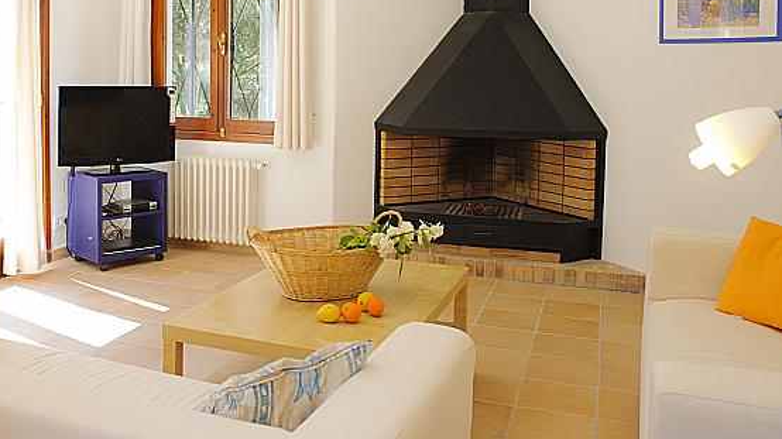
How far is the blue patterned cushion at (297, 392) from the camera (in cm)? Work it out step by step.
Endpoints: (201, 408), (371, 351)
Physical span ~ 36.0 cm
Apparent span = sqrt((371 - 201)**2 + (408 - 351)**2) = 179 px
Focal length ~ 850 px
Distance from the camera = focal length * physical span / apparent span = 850 * 36.0 / 179 = 170.9 cm
